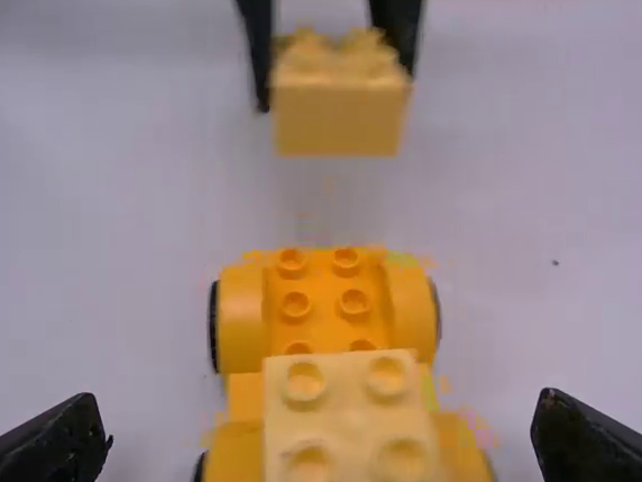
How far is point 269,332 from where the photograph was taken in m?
0.11

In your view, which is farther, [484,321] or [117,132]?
[117,132]

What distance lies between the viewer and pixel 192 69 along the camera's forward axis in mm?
264

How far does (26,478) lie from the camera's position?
0.228ft

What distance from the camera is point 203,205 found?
18.1 centimetres

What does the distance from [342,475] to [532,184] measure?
0.555 ft

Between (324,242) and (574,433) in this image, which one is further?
(324,242)

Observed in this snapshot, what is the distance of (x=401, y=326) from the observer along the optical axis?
0.11 m

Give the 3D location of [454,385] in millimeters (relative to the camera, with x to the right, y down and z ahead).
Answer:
(40, 43, 131)

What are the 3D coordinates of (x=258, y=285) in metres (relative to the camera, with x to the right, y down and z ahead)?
(-0.016, 0.012, 0.113)

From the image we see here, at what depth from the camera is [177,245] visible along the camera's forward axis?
0.541 feet

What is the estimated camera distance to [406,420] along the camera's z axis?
8.3cm

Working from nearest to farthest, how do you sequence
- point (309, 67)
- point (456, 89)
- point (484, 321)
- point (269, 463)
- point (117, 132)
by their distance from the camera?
1. point (269, 463)
2. point (309, 67)
3. point (484, 321)
4. point (117, 132)
5. point (456, 89)

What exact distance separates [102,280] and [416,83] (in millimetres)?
203

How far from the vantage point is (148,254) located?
161mm

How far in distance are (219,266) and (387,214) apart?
0.07 m

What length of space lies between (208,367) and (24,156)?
0.14m
